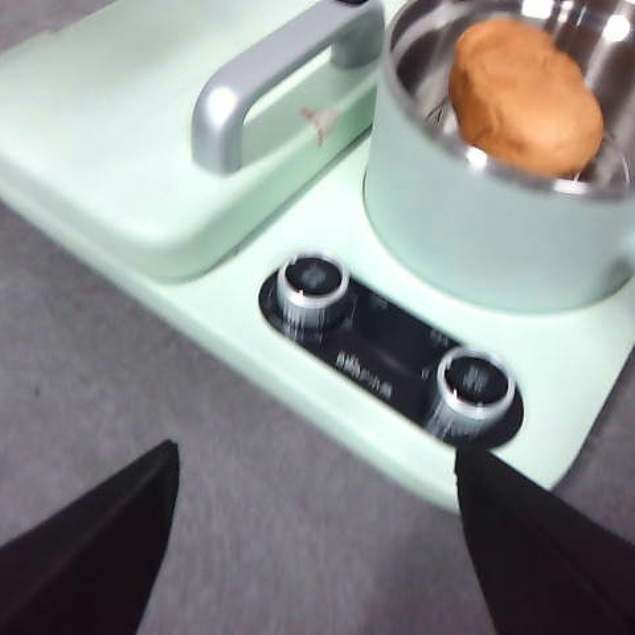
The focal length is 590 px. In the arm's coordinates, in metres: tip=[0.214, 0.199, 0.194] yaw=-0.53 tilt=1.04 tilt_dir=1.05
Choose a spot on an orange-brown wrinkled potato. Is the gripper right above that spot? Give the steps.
Orange-brown wrinkled potato: pixel (525, 95)
Where the gripper would land: (319, 630)
Error right in the picture ≈ 0.090 m
Error up in the picture ≈ 0.188 m
Picture right, in the arm's axes = (cos(yaw), sin(yaw)) = (cos(-0.53), sin(-0.53)) = (0.863, -0.506)
Picture up, in the arm's axes = (-sin(yaw), cos(yaw)) = (0.506, 0.863)
Move = error right × picture right + error up × picture up = 0.090 × (0.863, -0.506) + 0.188 × (0.506, 0.863) = (0.173, 0.117) m
Target = tip + move = (0.214, 0.199) + (0.173, 0.117) = (0.387, 0.316) m
Distance to move = √(0.173² + 0.117²) = 0.209 m
Lined up (within 0.02 m)? 0.209 ≥ 0.02, so no
